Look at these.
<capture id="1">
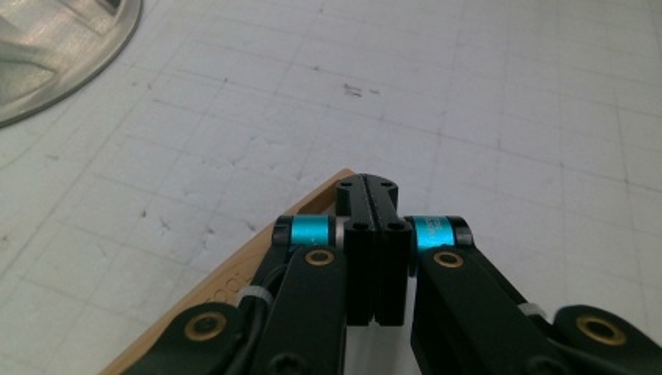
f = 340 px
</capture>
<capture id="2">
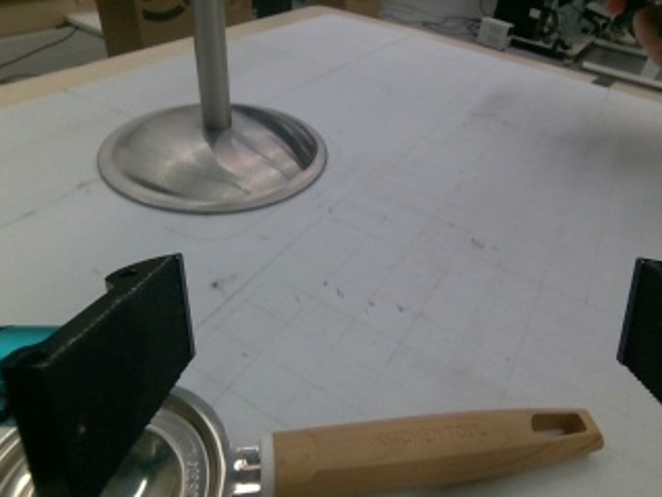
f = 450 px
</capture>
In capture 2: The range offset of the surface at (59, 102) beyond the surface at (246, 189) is 8 cm.
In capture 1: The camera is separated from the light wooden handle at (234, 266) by 9 cm.
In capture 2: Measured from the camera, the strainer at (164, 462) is 15 cm away.
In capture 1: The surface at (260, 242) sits 10 cm from the camera.
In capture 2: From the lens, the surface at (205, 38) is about 26 cm away.
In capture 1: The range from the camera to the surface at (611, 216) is 12 cm.
